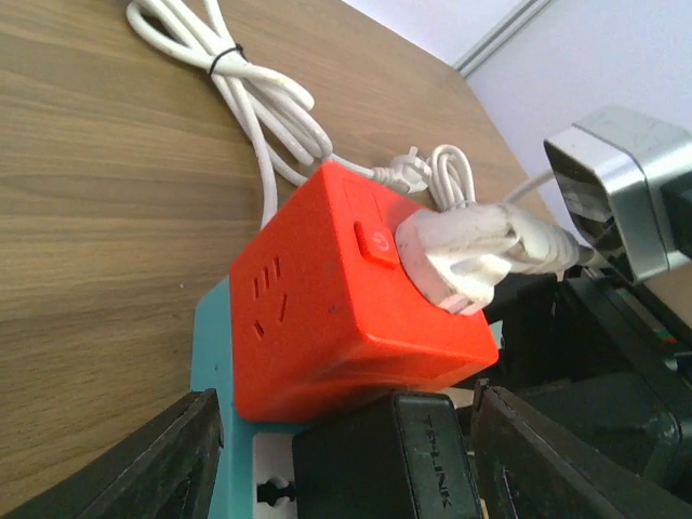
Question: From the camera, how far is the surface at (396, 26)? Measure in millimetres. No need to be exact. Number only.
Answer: 622

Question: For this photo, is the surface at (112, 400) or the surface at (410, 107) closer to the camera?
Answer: surface at (112, 400)

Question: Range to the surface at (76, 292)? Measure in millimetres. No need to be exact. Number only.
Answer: 146

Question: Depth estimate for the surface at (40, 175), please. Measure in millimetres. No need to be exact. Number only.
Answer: 157

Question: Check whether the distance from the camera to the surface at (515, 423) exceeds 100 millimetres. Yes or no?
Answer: No

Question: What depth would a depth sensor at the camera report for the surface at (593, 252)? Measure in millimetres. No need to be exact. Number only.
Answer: 150

